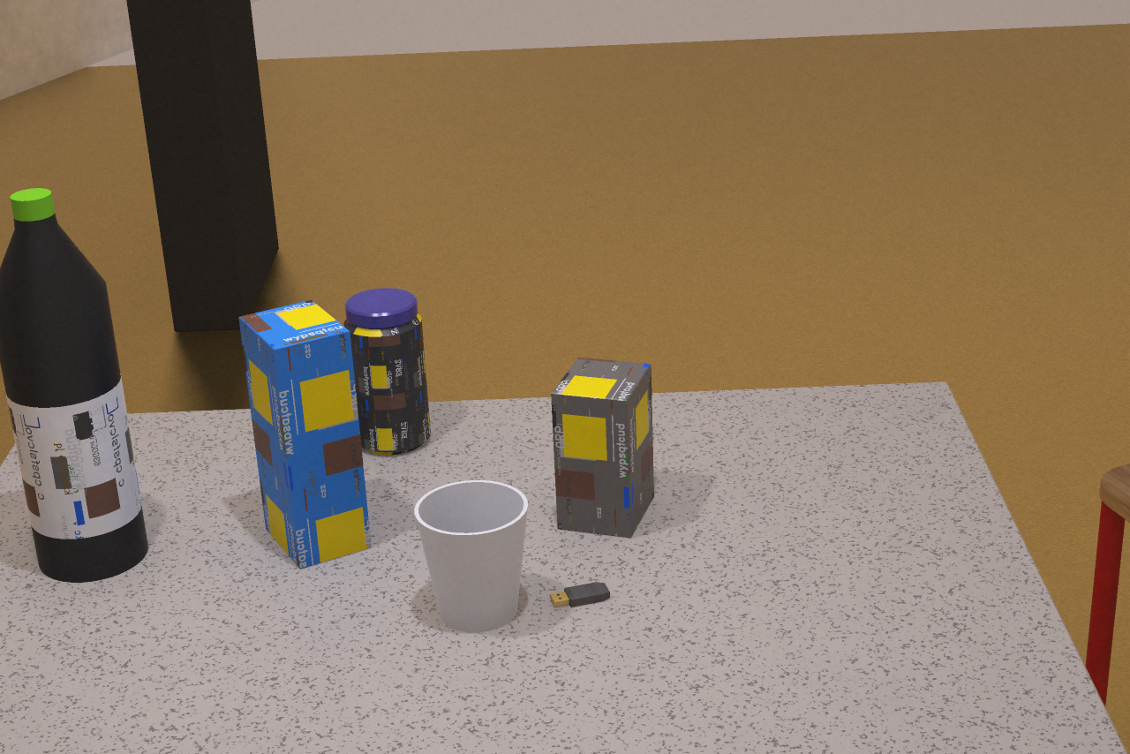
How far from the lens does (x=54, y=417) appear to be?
4.403ft

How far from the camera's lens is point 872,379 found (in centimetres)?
337.4

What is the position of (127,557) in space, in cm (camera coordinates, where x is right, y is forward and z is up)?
(-35.3, 141.4, -14.6)

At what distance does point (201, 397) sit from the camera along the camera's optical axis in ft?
11.230

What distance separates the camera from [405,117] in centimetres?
516.0

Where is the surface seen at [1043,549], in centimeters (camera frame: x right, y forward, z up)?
(75.5, 277.0, -27.2)

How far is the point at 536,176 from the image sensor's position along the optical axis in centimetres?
460.6

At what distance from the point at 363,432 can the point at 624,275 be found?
94.00 inches

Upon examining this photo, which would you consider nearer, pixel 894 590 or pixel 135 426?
pixel 894 590

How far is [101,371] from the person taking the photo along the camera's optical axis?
4.430 ft

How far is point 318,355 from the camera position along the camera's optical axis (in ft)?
4.422

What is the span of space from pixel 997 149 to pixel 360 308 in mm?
3425

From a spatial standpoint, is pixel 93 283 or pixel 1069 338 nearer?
pixel 93 283

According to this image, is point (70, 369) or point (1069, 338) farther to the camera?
point (1069, 338)

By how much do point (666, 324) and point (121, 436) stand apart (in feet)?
7.713

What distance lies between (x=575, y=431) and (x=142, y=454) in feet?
1.461

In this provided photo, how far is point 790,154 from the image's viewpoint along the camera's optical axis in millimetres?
4683

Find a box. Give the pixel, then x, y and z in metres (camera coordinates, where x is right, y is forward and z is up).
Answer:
[603, 446], at (0.031, 1.403, -0.055)
